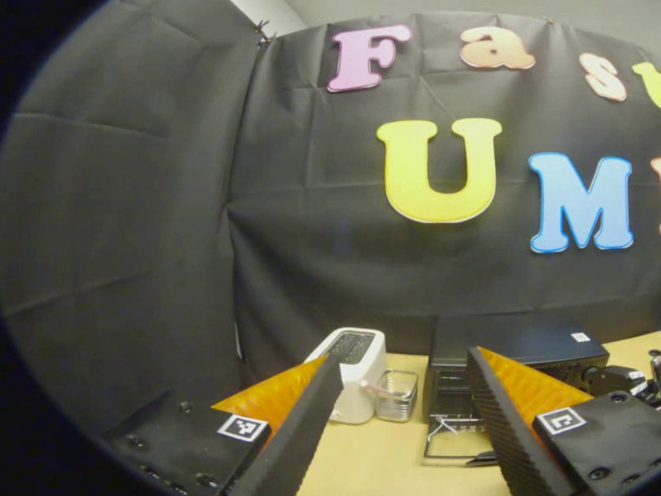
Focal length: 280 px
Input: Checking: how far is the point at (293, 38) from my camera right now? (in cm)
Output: ~77.2 centimeters.
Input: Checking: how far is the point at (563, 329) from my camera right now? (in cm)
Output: ~39.4 centimeters.
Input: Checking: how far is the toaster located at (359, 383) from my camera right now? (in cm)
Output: ~45.1 centimeters.
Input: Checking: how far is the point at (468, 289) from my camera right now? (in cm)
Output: ~66.5 centimeters.
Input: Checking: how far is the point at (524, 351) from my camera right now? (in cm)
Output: ~36.4 centimeters.
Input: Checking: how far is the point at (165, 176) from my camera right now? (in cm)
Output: ~61.0 centimeters.
